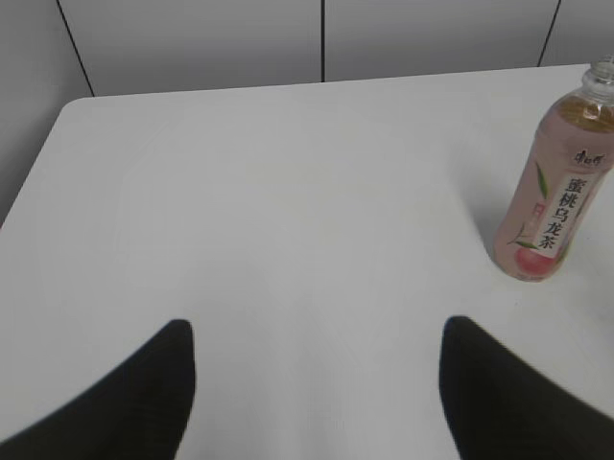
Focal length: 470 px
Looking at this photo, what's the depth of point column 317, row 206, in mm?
534 millimetres.
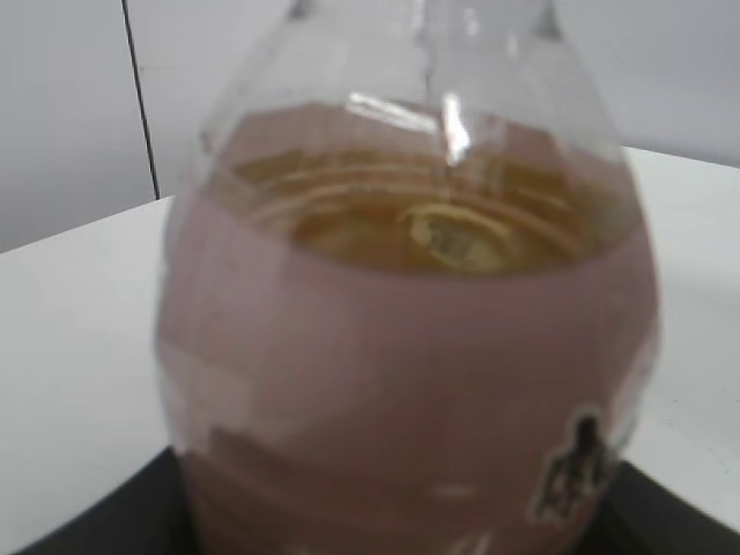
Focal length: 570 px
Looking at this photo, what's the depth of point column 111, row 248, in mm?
396 millimetres.
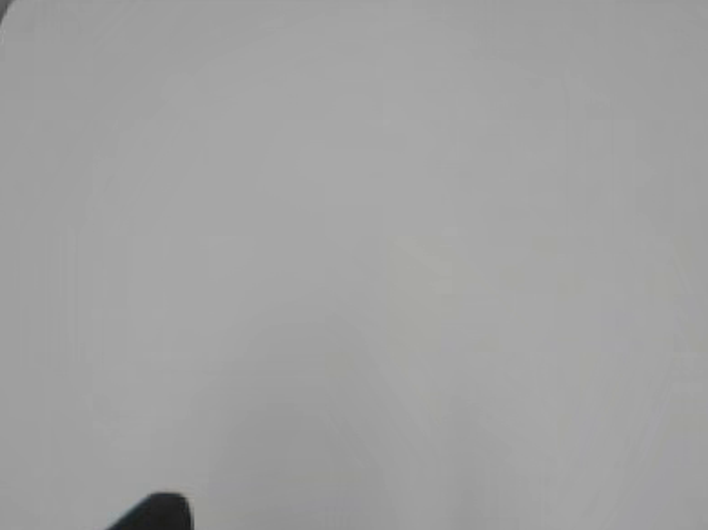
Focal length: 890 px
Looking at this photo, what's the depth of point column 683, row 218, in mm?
512 millimetres.
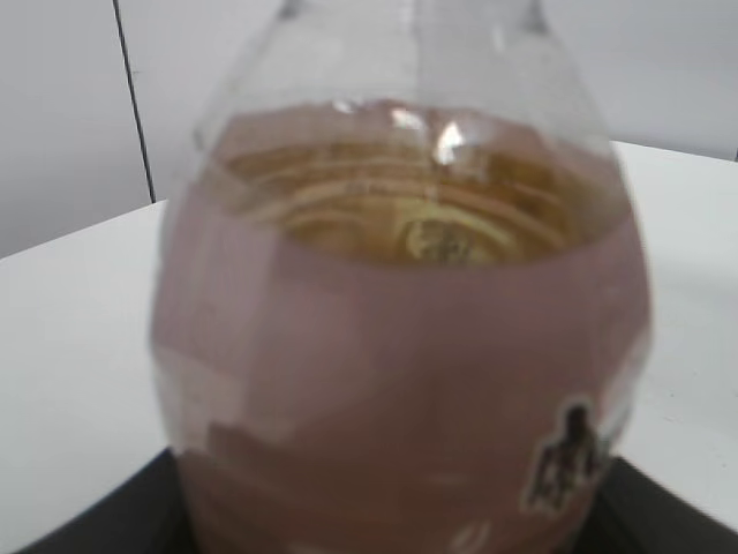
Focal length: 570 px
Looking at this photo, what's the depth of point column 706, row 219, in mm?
445 millimetres.
